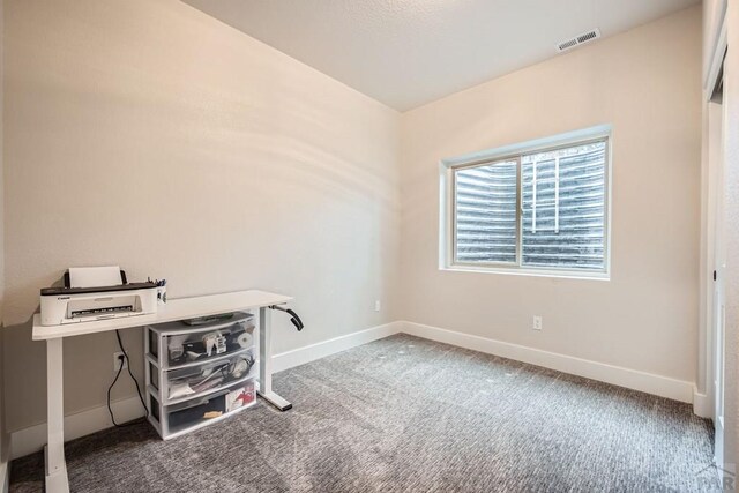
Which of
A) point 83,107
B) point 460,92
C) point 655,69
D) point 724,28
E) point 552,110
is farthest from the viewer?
point 460,92

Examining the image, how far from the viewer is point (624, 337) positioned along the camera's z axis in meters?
2.48

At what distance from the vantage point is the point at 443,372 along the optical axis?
9.03ft

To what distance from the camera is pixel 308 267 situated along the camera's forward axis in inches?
119

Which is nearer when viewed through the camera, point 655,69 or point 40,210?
point 40,210

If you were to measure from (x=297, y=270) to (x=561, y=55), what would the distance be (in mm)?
2878

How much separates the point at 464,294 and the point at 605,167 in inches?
64.9

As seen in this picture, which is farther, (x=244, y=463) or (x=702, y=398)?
(x=702, y=398)

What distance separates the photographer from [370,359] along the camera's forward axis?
120 inches

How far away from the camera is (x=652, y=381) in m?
2.35

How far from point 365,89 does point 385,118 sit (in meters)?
0.46

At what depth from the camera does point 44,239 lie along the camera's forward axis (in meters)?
1.76

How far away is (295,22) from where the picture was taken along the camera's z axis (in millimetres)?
2396

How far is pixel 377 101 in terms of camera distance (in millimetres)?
3645

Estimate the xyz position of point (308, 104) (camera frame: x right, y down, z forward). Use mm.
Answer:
(-548, -1283, 2980)

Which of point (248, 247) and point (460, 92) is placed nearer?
point (248, 247)

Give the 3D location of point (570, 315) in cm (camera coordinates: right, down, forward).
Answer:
(167, 57, 273)

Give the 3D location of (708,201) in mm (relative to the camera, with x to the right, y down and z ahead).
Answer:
(2094, -278, 2039)

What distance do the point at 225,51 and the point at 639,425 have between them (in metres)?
3.69

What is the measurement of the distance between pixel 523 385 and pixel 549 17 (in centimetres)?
266

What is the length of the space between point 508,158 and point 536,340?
5.77 feet

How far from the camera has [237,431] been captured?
1.90m

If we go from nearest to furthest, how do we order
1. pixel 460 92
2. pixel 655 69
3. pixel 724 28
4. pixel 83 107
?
pixel 724 28, pixel 83 107, pixel 655 69, pixel 460 92
